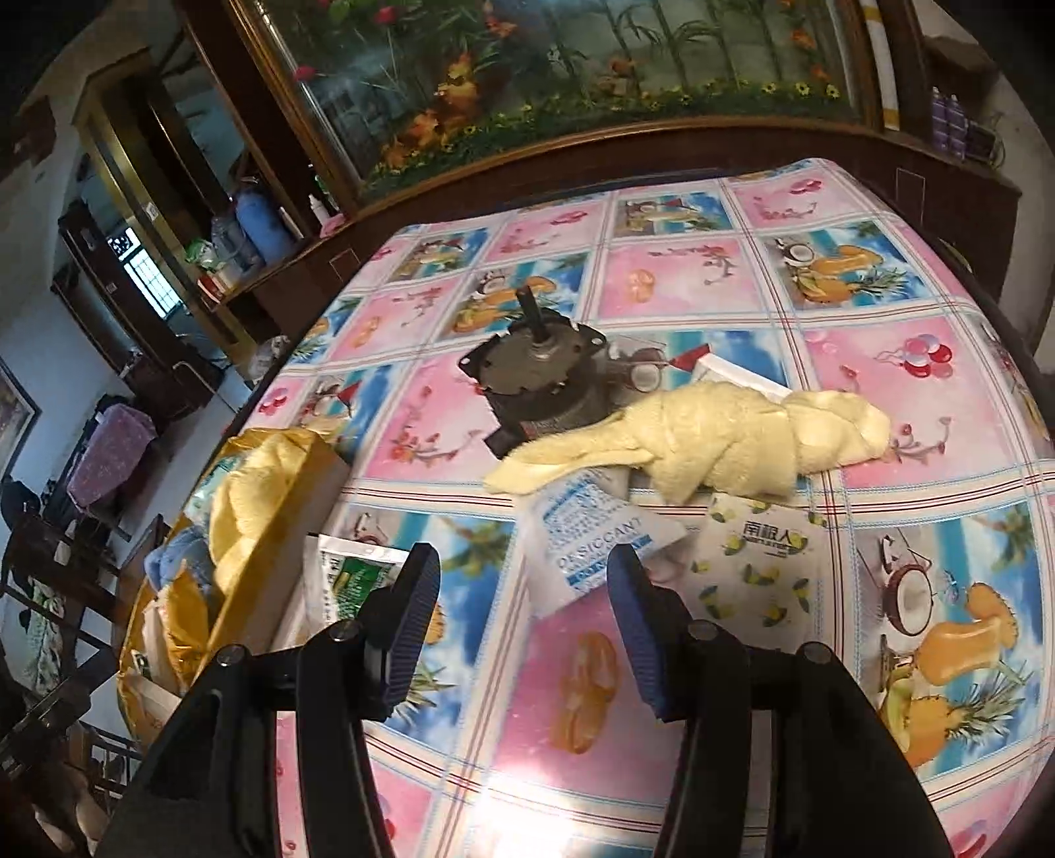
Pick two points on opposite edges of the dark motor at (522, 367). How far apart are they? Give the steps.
True size ≈ 6.5 cm
Edges: (479, 384), (604, 337)
Size in the image = sqrt((604 - 479)^2 + (384 - 337)^2) = 134 px
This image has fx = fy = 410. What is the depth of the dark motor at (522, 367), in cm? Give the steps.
Distance from the camera = focal length * true size / size in the image = 410 * 6.5 / 134 = 19.9 cm
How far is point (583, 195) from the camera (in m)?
0.487
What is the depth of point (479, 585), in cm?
19.4
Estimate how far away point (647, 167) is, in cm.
91.0
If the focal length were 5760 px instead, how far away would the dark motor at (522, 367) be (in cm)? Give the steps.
Distance from the camera = focal length * true size / size in the image = 5760 * 6.5 / 134 = 279.4 cm
